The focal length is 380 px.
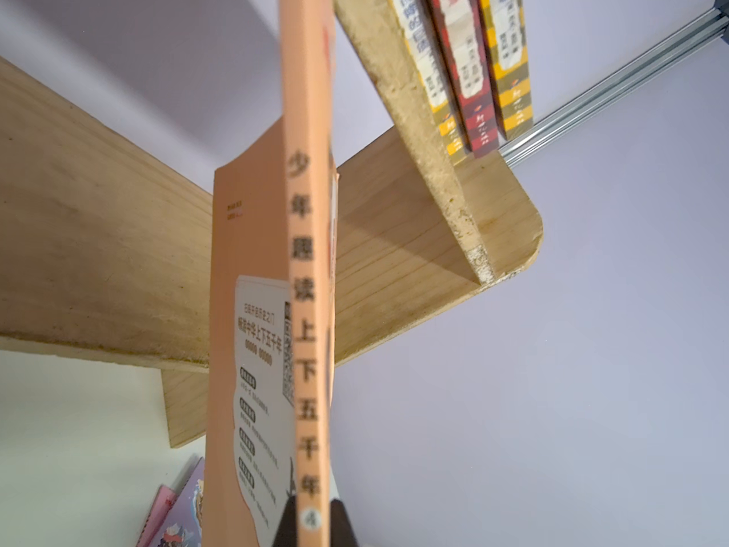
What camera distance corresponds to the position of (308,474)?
6.2cm

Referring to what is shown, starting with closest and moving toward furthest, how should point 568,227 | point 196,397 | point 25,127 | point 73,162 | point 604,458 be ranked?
point 25,127 → point 73,162 → point 196,397 → point 604,458 → point 568,227

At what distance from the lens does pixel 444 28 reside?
14.7 centimetres

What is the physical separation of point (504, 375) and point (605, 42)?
1.823 ft

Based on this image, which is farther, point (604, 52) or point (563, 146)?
point (563, 146)

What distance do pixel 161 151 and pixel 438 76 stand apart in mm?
477

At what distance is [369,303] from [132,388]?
328 mm

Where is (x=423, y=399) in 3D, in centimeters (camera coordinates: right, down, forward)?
(11.4, 24.4, 79.8)

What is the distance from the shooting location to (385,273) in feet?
1.301

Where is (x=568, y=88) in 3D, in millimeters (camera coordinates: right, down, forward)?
(361, -311, 772)

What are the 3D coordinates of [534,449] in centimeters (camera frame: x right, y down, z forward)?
(29.9, 29.9, 72.4)

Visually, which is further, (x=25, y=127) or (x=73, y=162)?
(x=73, y=162)

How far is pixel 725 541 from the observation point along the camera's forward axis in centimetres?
63.4

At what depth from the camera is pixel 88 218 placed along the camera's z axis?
0.841ft

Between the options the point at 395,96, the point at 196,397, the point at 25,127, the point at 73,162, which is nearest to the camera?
the point at 395,96

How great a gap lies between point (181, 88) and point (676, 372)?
33.23 inches

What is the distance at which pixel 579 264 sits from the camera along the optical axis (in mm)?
758

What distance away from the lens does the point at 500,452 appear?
740 millimetres

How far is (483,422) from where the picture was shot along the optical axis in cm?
75.7

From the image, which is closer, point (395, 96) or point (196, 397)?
point (395, 96)

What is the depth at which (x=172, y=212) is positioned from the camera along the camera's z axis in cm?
35.3

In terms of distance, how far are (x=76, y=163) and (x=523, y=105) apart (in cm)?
30.3

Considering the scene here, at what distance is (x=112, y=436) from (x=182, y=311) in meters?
0.228
